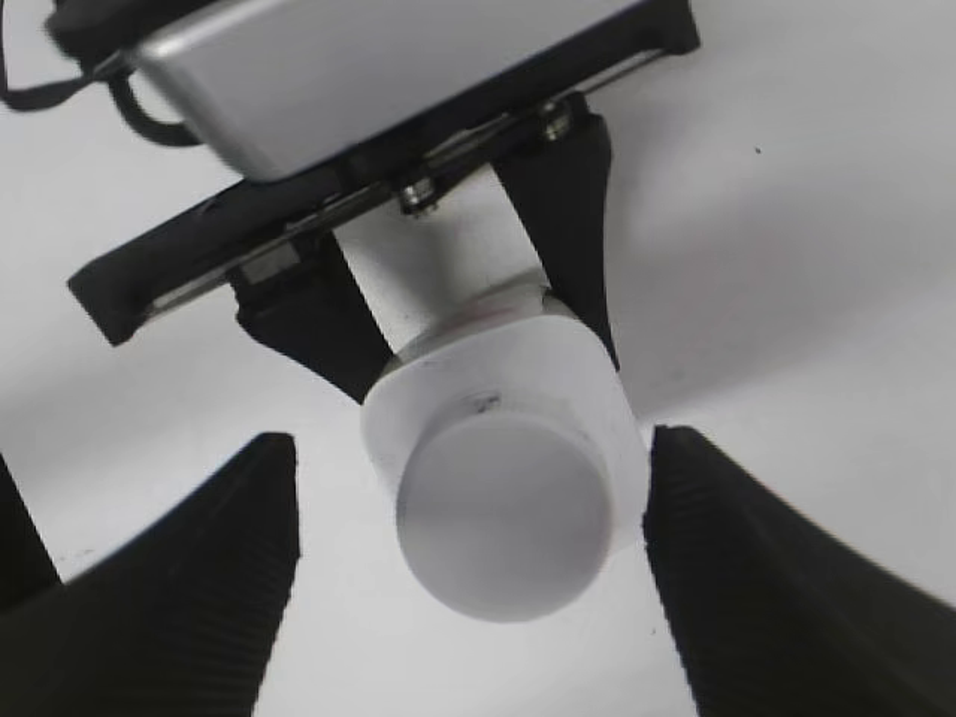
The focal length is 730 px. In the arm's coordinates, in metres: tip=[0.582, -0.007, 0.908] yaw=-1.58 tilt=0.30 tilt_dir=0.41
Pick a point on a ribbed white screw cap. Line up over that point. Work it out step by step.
Ribbed white screw cap: pixel (502, 516)
Spot straight below the gripper: (478, 471)
Error right in the image ~ 0.004 m
Error up in the image ~ -0.008 m
Image right, in the arm's axes = (cos(yaw), sin(yaw)) = (cos(-1.58), sin(-1.58)) = (-0.009, -1.000)
Image up, in the arm's axes = (-sin(yaw), cos(yaw)) = (1.000, -0.009)
Move = error right * image right + error up * image up = 0.004 * (-0.009, -1.000) + (-0.008) * (1.000, -0.009) = (-0.008, -0.004) m
Goal = tip + move = (0.582, -0.007) + (-0.008, -0.004) = (0.574, -0.011) m
Distance to move = sqrt((-0.008)**2 + (-0.004)**2) = 0.009 m
Lined up before moving (within 0.02 m)? 0.009 < 0.02, so yes
